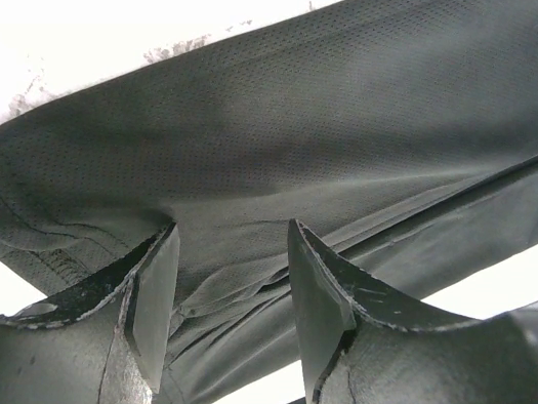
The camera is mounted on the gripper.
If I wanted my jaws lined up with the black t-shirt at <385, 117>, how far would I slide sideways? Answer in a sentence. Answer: To line the gripper up with the black t-shirt at <385, 117>, it needs to move 59 millimetres to the right.
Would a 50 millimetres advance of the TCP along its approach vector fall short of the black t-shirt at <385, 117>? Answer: No.
